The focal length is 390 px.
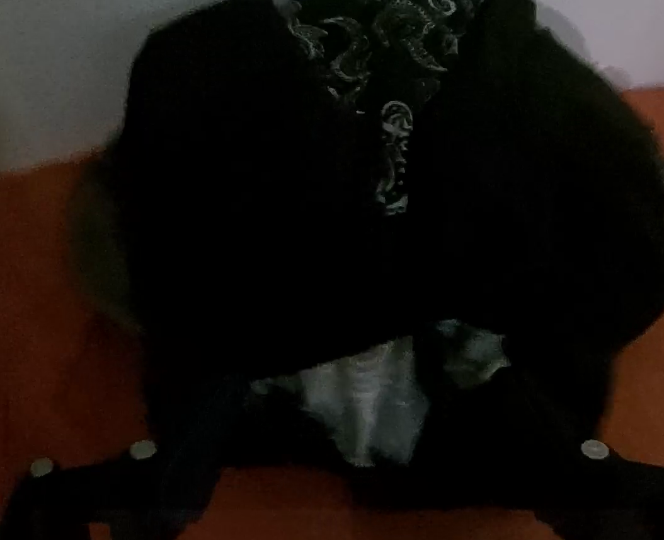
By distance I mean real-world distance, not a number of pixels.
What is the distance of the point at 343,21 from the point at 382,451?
0.766 ft

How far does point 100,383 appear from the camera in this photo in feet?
0.70

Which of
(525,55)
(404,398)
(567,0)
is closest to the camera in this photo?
(404,398)

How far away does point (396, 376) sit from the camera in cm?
14.9

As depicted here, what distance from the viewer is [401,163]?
15.7 centimetres

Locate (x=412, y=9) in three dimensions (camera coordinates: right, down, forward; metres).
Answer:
(0.048, -0.168, 0.205)

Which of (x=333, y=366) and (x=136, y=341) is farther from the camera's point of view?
(x=136, y=341)

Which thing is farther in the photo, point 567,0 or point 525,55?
point 567,0

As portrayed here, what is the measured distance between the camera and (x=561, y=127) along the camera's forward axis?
7.48 inches

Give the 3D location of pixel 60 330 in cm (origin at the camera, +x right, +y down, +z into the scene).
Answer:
(-19.7, 4.3, 22.7)

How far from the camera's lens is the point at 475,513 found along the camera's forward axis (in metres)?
0.18

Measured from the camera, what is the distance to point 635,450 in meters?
0.21

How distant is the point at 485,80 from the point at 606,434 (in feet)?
0.86

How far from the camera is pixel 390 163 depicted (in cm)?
15.5

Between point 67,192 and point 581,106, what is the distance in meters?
0.41

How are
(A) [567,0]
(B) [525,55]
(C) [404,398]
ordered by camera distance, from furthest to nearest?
(A) [567,0] > (B) [525,55] > (C) [404,398]

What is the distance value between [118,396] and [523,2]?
1.452 feet

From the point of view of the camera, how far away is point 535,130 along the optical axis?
0.18 m

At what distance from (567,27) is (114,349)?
1.855ft

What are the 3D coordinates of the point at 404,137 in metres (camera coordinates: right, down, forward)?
(0.031, -0.058, 0.160)

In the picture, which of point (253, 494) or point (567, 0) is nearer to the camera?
point (253, 494)

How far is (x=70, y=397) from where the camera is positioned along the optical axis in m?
0.20

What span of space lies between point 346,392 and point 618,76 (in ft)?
2.22
